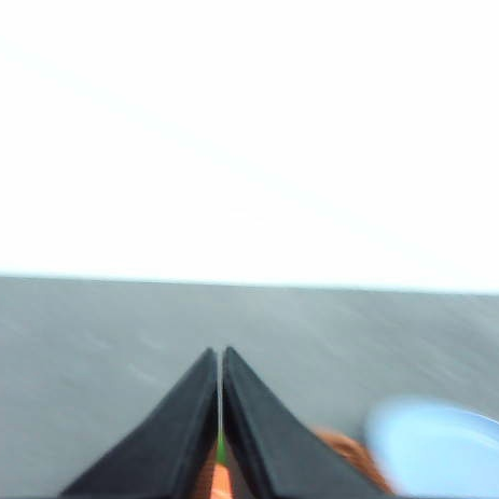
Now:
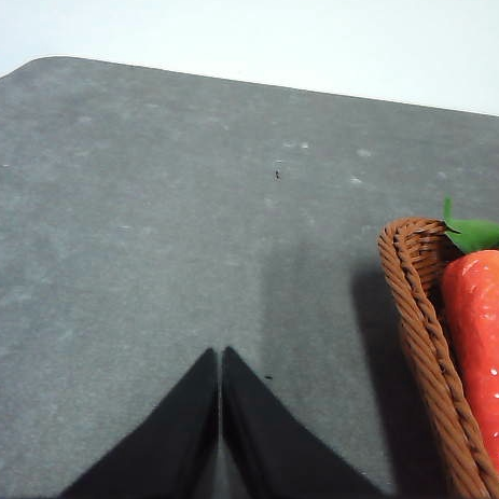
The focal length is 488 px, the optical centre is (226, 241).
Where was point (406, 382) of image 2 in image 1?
out of view
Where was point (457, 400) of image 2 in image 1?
out of view
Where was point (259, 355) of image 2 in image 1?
out of view
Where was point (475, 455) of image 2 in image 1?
out of view
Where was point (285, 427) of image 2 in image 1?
on the gripper
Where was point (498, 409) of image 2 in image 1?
out of view
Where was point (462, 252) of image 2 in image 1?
hidden
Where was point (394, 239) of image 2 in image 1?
hidden
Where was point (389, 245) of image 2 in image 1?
hidden
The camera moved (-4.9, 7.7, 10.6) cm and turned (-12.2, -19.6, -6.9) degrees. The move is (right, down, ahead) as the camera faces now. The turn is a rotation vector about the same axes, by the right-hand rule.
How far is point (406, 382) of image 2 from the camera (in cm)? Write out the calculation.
Match in image 1: out of view, so can't triangulate
Estimated depth: about 28.2 cm
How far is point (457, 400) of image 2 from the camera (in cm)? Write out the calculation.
Match in image 1: out of view, so can't triangulate
Estimated depth: about 18.9 cm
